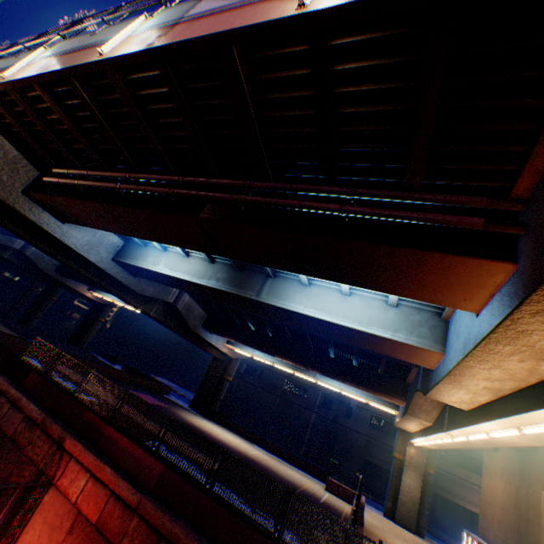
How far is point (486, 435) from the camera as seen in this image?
9.50 m

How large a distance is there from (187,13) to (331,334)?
1145 cm

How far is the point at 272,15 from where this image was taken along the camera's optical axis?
14.8 feet

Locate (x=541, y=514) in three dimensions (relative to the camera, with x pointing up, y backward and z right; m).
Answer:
(-11.92, -13.36, 13.26)

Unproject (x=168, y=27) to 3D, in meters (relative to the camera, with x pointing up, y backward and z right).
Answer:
(5.54, -6.16, -2.34)

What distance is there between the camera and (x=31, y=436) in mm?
11164

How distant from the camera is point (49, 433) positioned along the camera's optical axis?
1099 centimetres

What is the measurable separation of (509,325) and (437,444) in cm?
1850

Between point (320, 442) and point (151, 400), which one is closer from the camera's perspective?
point (151, 400)

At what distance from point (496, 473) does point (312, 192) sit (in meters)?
24.7

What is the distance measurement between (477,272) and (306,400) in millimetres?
38673

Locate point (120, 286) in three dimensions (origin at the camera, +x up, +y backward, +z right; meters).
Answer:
(-0.98, -19.06, -10.63)

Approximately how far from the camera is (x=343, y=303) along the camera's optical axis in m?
10.9

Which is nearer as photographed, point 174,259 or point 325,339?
point 174,259

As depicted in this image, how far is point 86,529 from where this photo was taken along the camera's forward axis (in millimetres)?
8820

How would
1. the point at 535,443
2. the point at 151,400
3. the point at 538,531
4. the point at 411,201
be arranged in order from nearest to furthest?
the point at 411,201 → the point at 535,443 → the point at 538,531 → the point at 151,400

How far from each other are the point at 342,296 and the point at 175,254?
9497 millimetres

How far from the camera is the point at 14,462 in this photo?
10789mm

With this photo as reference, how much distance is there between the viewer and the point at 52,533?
29.7 ft

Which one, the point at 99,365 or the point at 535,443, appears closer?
the point at 535,443

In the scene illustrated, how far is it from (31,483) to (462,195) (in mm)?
15231

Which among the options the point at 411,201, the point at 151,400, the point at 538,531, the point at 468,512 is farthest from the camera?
the point at 468,512

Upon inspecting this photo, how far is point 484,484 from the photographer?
20.3 metres
